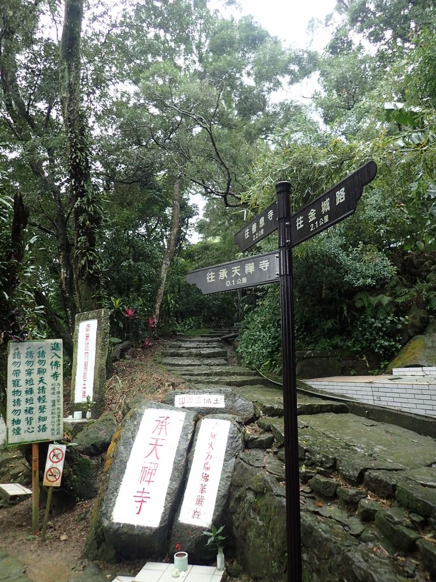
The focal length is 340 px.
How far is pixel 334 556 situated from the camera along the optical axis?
2.41 meters

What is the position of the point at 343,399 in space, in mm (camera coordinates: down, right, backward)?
(1687, 1951, -5289)

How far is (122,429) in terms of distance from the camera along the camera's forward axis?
4277 millimetres

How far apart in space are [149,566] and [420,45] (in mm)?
7412

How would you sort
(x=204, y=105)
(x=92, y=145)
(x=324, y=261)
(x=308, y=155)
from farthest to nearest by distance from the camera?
(x=204, y=105), (x=92, y=145), (x=324, y=261), (x=308, y=155)

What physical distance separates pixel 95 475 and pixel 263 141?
31.2 ft

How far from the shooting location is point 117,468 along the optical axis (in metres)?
3.86

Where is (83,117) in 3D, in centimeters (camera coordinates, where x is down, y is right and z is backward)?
(-385, -299, -757)

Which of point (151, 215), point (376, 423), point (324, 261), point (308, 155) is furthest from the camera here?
point (151, 215)

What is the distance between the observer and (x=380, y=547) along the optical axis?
2.33 m

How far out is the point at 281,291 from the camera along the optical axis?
2.18 m

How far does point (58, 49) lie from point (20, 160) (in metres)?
3.05

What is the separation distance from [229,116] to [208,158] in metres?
2.58

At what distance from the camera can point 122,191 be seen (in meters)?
10.0

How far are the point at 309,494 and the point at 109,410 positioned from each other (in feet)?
12.5

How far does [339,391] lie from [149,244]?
8.10m

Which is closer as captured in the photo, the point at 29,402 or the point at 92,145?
the point at 29,402

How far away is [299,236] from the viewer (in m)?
2.20

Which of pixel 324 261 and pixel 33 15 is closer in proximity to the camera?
pixel 324 261

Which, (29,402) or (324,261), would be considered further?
(324,261)

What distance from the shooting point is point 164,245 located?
13531 millimetres

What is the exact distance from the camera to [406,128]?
4801 mm

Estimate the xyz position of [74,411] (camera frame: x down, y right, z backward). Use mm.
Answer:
(2016, -2416, -5723)
